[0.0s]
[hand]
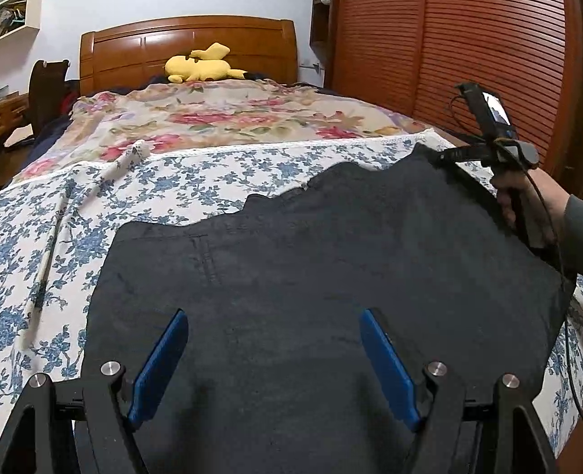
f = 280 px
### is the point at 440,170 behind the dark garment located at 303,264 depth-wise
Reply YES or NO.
YES

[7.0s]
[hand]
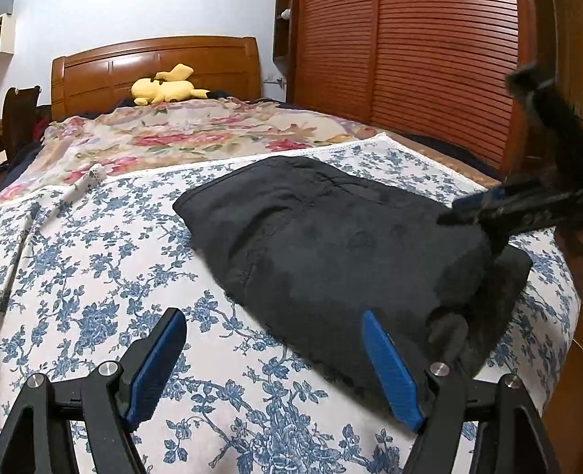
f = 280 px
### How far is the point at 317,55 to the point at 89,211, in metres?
1.436

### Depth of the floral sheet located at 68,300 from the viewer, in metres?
0.221

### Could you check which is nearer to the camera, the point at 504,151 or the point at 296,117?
point at 504,151

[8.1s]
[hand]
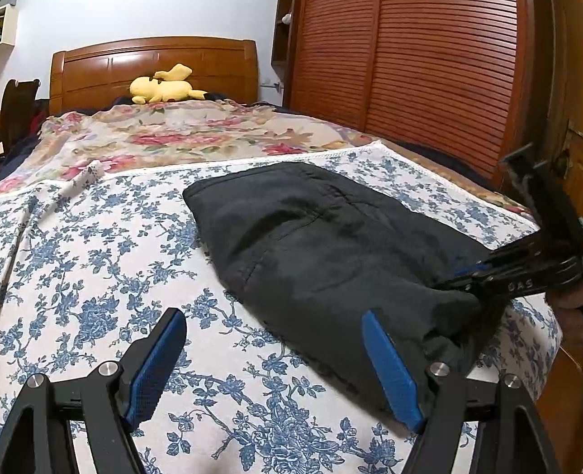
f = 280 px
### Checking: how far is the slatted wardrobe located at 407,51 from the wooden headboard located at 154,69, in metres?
1.424

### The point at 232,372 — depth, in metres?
0.186

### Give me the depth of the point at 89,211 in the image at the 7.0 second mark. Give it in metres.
0.392

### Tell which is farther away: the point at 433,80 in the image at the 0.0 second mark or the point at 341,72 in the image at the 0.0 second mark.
point at 341,72 in the image at the 0.0 second mark

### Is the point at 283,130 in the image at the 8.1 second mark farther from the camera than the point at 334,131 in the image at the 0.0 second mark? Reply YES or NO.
YES

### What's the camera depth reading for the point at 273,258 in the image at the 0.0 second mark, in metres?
0.236

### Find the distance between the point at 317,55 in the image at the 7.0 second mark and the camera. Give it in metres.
1.325

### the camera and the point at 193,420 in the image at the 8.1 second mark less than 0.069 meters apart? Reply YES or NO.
NO

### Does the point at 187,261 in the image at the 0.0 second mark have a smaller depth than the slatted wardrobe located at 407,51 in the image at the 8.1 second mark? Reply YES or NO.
YES

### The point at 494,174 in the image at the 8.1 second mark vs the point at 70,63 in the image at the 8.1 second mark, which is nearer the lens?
point at 494,174 in the image at the 8.1 second mark

